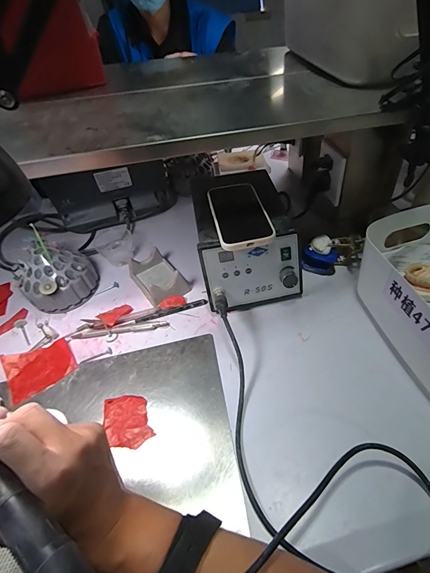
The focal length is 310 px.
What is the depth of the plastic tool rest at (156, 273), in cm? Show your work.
Edges: (152, 249), (186, 294)
Actual span ~ 9.4 cm
Span in the image = sqrt((186 - 152)**2 + (294 - 249)**2) = 56 px
Depth = focal length * actual span / span in the image = 310 * 9.4 / 56 = 52.0 cm
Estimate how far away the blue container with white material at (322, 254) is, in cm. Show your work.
Edges: (322, 234), (322, 271)
Actual span ~ 6.2 cm
Span in the image = 271 - 234 = 37 px
Depth = focal length * actual span / span in the image = 310 * 6.2 / 37 = 51.9 cm
